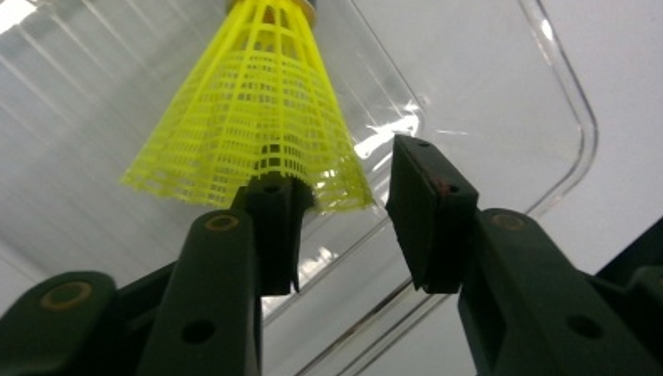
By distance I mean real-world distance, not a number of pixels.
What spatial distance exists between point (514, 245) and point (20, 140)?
0.491ft

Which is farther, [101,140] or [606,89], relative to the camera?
[606,89]

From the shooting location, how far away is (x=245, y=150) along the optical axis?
0.323 ft

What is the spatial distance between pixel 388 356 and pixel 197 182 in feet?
0.439

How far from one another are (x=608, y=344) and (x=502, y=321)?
16mm

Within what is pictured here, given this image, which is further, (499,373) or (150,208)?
(150,208)

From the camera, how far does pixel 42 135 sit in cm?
12.0

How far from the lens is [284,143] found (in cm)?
9.7

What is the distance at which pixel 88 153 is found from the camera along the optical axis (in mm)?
125

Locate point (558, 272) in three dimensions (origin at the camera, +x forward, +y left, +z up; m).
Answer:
(0.064, -0.040, -0.015)

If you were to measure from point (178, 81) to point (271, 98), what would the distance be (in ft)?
0.156

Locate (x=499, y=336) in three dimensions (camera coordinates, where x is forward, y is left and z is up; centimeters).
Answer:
(6.5, -3.0, -2.7)

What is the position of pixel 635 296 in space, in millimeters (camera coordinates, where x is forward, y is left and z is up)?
(66, -55, -20)

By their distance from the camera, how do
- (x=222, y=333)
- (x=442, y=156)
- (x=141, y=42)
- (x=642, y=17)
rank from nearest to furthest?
(x=222, y=333)
(x=442, y=156)
(x=141, y=42)
(x=642, y=17)

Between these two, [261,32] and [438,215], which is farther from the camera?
[261,32]

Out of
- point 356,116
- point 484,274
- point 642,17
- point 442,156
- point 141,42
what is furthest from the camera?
point 642,17

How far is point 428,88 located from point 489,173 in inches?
2.00

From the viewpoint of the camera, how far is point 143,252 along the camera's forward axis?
13.8cm

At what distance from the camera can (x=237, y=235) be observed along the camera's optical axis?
0.073 m

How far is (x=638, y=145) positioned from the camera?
18.5 centimetres

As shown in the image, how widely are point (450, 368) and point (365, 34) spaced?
0.171 metres

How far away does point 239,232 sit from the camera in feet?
0.242

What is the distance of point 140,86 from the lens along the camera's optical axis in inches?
4.89
